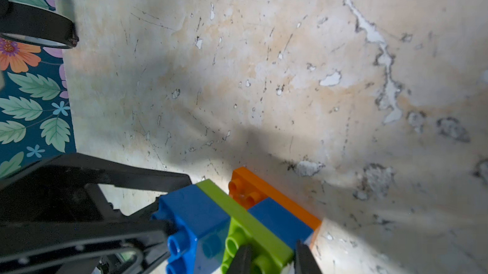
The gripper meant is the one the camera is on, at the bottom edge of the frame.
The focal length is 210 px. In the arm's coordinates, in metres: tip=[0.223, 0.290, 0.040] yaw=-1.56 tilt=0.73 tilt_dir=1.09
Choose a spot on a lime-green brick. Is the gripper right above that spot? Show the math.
Lime-green brick: at (273, 255)
Where the gripper would land: (267, 256)
Error right in the image ≈ 0.007 m
Error up in the image ≈ 0.008 m
Image right, in the arm's axes = (cos(yaw), sin(yaw)) = (cos(-1.56), sin(-1.56)) = (0.011, -1.000)
Image up, in the arm's axes = (-sin(yaw), cos(yaw)) = (1.000, 0.011)
Move = error right · image right + error up · image up = 0.007 · (0.011, -1.000) + 0.008 · (1.000, 0.011) = (0.008, -0.007) m
Target = tip + move = (0.223, 0.290) + (0.008, -0.007) = (0.231, 0.283) m
Length of the move = √(0.008² + (-0.007)²) = 0.011 m
Lined up (within 0.02 m)? 0.011 < 0.02, so yes
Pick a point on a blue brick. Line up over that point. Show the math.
Blue brick: at (187, 207)
Where the gripper would land: (267, 256)
Error right in the image ≈ -0.035 m
Error up in the image ≈ 0.018 m
Image right, in the arm's axes = (cos(yaw), sin(yaw)) = (cos(-1.56), sin(-1.56)) = (0.011, -1.000)
Image up, in the arm's axes = (-sin(yaw), cos(yaw)) = (1.000, 0.011)
Move = error right · image right + error up · image up = -0.035 · (0.011, -1.000) + 0.018 · (1.000, 0.011) = (0.018, 0.035) m
Target = tip + move = (0.223, 0.290) + (0.018, 0.035) = (0.241, 0.325) m
Length of the move = √(0.018² + 0.035²) = 0.039 m
Already lined up (within 0.02 m)? 0.039 ≥ 0.02, so no
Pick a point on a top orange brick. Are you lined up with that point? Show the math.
Top orange brick: at (251, 190)
Where the gripper would land: (267, 256)
Error right in the image ≈ -0.029 m
Error up in the image ≈ 0.016 m
Image right, in the arm's axes = (cos(yaw), sin(yaw)) = (cos(-1.56), sin(-1.56)) = (0.011, -1.000)
Image up, in the arm's axes = (-sin(yaw), cos(yaw)) = (1.000, 0.011)
Move = error right · image right + error up · image up = -0.029 · (0.011, -1.000) + 0.016 · (1.000, 0.011) = (0.016, 0.029) m
Target = tip + move = (0.223, 0.290) + (0.016, 0.029) = (0.239, 0.319) m
Length of the move = √(0.016² + 0.029²) = 0.033 m
Lined up (within 0.02 m)? 0.033 ≥ 0.02, so no
